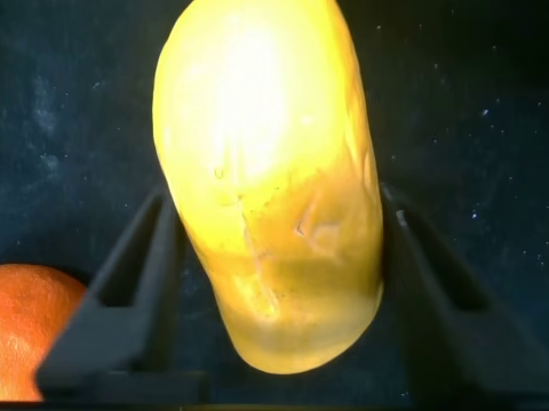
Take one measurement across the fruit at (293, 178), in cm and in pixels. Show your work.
Real size: about 5.6 cm
Opposite edges: (173, 198), (375, 165)
Apparent size = sqrt((375 - 173)^2 + (198 - 165)^2) = 205 px
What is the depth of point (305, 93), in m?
0.086
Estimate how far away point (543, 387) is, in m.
0.069
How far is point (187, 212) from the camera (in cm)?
10.4
